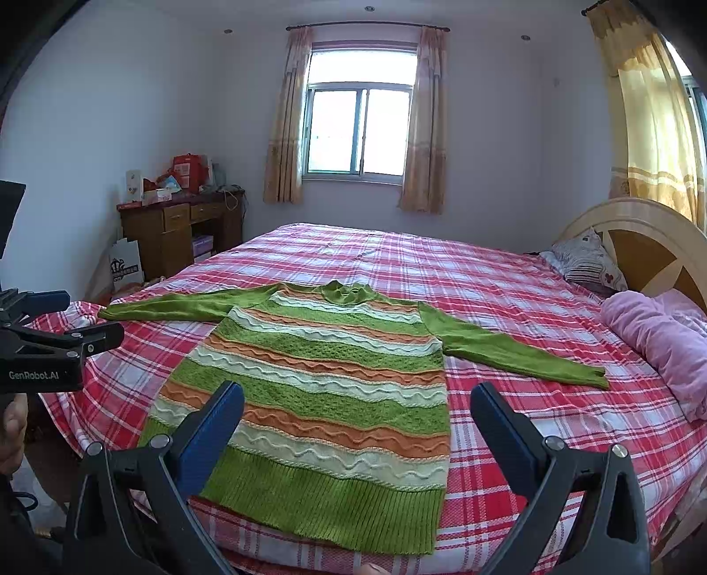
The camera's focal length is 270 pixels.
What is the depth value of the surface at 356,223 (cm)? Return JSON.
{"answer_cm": 231.7}

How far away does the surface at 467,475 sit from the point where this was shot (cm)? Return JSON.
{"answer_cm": 22.5}

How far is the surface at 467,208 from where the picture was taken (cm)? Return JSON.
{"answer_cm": 206.9}

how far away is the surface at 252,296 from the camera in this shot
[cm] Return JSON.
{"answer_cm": 57.4}

